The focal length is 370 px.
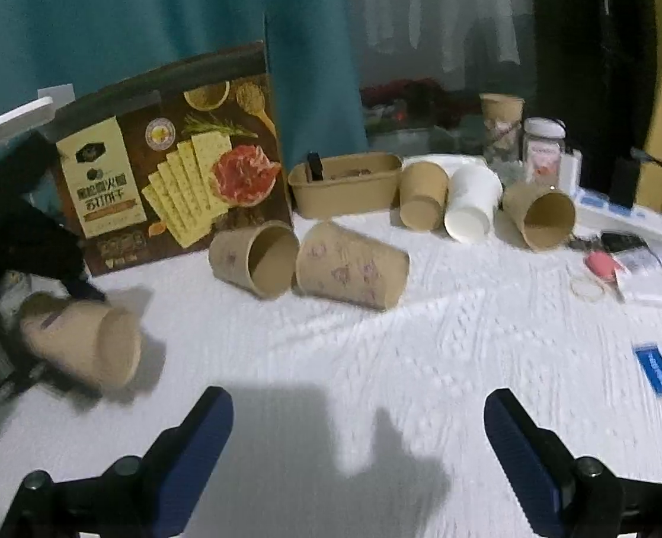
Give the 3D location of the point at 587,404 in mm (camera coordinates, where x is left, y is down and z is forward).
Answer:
(-179, 94, 196)

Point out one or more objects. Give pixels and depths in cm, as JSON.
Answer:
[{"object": "white tablecloth", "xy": [411, 345], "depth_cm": 28.1}]

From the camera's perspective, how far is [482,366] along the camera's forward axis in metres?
0.248

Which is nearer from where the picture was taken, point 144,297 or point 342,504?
point 342,504

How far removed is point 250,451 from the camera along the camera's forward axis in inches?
8.59

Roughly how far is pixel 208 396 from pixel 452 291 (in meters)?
0.272

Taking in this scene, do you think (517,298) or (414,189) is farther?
(414,189)

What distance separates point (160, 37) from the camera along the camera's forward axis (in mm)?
429

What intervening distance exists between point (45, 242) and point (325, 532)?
26.0 centimetres

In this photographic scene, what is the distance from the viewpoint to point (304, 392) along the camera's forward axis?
257 mm

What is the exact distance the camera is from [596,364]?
221 millimetres

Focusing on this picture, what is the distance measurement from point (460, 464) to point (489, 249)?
261 mm

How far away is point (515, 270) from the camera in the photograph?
1.121 feet

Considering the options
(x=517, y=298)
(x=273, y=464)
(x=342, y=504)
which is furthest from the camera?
(x=517, y=298)

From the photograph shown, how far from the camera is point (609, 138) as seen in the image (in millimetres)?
736

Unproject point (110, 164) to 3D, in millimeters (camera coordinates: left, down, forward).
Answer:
(292, -141, 403)

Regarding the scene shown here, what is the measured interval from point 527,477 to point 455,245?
0.352 m

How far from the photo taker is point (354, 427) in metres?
0.225
